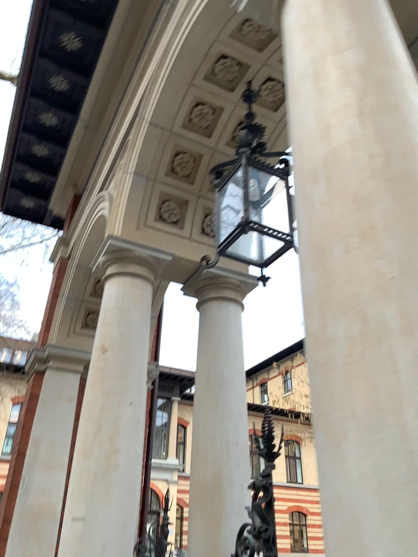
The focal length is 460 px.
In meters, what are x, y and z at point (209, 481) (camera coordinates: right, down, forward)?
(0.01, 1.24, 2.77)

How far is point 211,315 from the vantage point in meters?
3.31

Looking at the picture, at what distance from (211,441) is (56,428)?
7.46 ft

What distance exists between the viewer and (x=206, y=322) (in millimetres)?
3305

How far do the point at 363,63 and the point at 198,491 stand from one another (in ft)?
8.15

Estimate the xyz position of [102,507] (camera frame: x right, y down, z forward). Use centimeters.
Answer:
(-55, 122, 241)

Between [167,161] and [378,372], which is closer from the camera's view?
[378,372]

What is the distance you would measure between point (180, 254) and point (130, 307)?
605 millimetres

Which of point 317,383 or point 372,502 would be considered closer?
point 372,502

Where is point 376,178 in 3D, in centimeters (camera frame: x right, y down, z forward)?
(36, -20, 98)

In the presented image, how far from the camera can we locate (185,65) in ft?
10.2

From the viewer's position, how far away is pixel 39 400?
465 cm

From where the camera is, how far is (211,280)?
3439mm

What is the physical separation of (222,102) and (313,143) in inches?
92.6

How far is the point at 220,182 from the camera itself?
2756 mm

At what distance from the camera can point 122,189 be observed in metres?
3.45

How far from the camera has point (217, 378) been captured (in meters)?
3.07

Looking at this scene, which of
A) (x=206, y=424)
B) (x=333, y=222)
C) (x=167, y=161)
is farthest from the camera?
(x=167, y=161)

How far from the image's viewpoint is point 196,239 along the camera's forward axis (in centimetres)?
352

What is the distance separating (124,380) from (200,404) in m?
0.57

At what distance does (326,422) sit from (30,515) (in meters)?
4.21

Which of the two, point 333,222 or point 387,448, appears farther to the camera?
point 333,222

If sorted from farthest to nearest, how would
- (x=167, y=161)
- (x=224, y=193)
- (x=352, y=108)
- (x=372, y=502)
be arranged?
(x=167, y=161) → (x=224, y=193) → (x=352, y=108) → (x=372, y=502)
